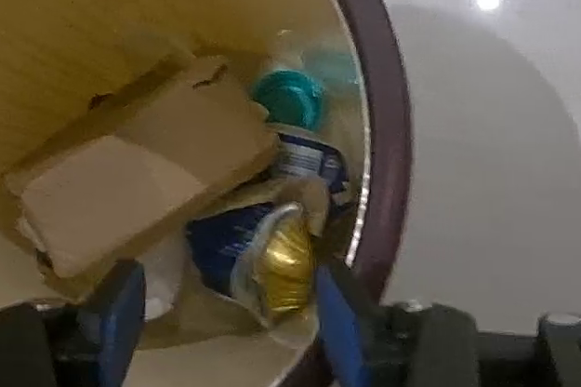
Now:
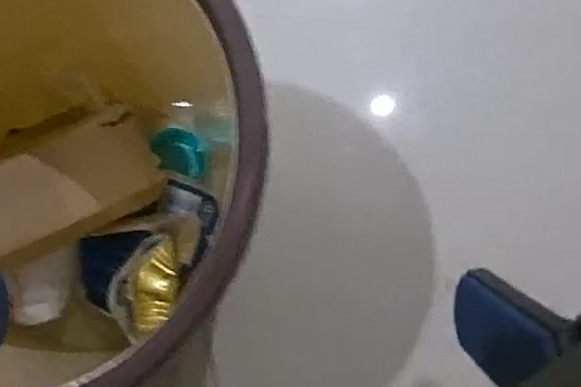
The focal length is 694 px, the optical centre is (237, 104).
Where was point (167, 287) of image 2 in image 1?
[298, 265]
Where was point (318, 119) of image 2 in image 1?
[442, 40]
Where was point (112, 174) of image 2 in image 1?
[213, 145]
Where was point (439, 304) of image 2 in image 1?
out of view
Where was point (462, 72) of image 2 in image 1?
out of view
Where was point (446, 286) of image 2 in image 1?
out of view
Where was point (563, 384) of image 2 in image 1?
on the gripper
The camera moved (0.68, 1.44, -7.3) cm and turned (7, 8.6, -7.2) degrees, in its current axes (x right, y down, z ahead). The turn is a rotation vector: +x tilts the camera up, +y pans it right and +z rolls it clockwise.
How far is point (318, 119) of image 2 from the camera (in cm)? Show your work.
Same point in image 1: (442, 40)
Lens distortion: too large to triangulate
Depth ≈ 54.4 cm
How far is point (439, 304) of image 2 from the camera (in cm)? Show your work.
Same point in image 1: out of view, so can't triangulate
Depth ≈ 49.7 cm
